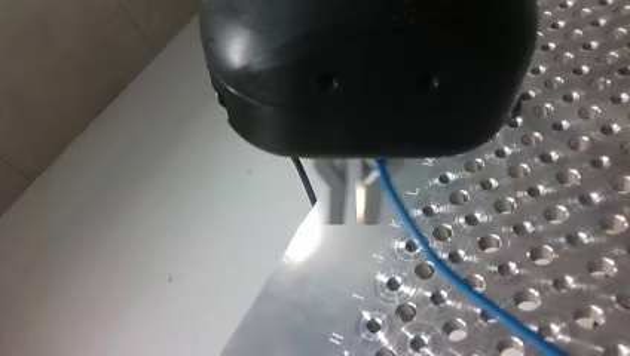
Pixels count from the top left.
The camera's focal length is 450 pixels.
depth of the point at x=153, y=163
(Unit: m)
1.68 metres from the camera.
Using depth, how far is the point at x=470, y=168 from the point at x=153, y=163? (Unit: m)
It comes to 1.62 metres.
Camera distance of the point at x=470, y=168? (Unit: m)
The point at x=470, y=168 sits about 0.22 metres away.
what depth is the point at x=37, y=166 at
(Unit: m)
It's roughly 1.96 metres from the lens.
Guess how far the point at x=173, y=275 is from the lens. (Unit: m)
Roughly 1.26 metres from the viewpoint.
